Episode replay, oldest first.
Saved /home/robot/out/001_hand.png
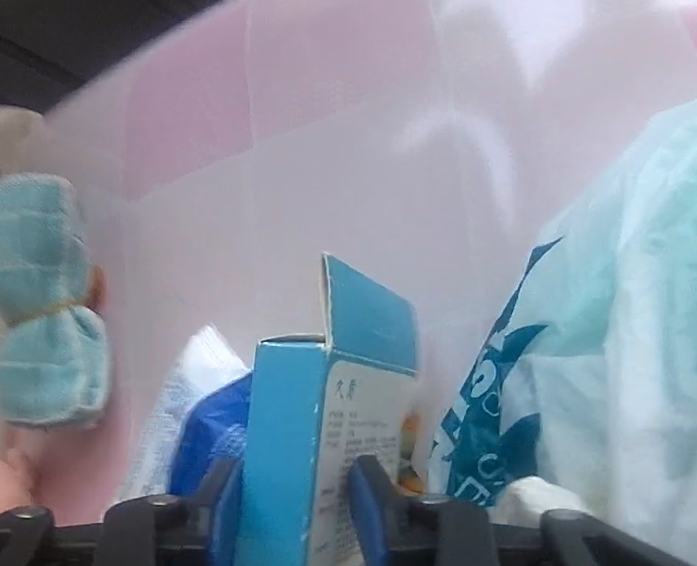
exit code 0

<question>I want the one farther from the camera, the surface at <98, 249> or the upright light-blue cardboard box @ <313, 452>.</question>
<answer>surface at <98, 249></answer>
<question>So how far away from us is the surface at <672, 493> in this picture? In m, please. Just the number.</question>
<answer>0.099</answer>
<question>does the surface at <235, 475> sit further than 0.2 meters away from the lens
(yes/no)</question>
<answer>No.</answer>
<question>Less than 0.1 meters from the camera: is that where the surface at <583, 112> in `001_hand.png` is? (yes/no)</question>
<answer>No.</answer>
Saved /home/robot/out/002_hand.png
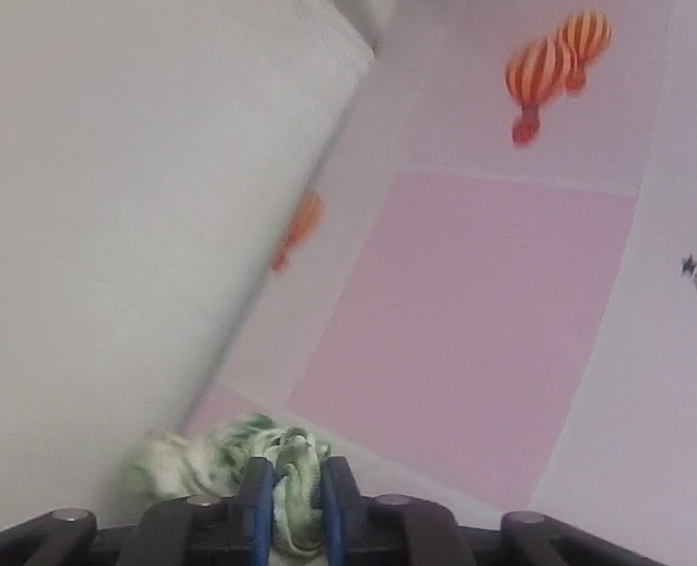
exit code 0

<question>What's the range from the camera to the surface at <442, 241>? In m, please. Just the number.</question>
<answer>0.212</answer>
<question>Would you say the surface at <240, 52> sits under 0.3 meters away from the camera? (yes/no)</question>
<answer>Yes.</answer>
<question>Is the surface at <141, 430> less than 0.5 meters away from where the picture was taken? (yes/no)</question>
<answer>Yes.</answer>
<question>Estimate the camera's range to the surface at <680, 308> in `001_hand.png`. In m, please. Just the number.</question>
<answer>0.118</answer>
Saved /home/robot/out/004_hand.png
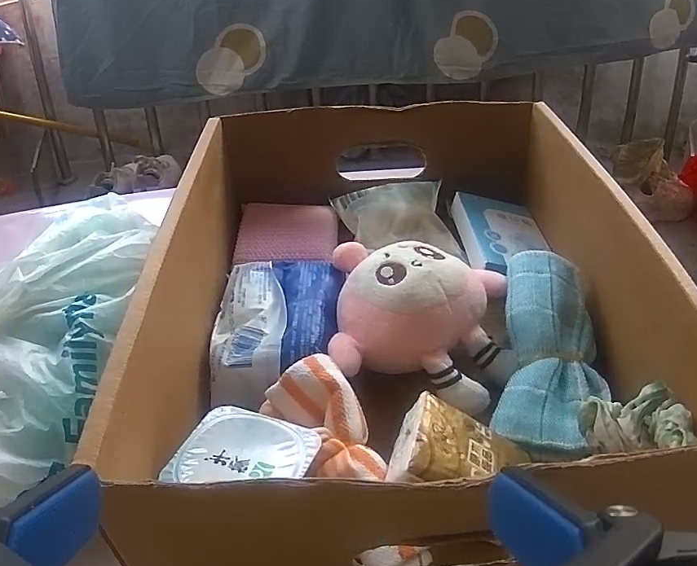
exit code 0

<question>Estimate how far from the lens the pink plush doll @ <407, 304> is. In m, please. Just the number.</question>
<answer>0.370</answer>
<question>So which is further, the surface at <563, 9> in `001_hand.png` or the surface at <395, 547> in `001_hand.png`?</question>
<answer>surface at <563, 9> in `001_hand.png`</answer>
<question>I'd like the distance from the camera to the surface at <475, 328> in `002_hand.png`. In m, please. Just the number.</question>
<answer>0.190</answer>
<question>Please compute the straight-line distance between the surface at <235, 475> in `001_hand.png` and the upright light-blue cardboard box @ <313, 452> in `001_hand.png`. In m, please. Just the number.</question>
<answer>0.017</answer>
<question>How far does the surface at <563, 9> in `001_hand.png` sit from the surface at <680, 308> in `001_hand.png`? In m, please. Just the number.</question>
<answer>0.158</answer>
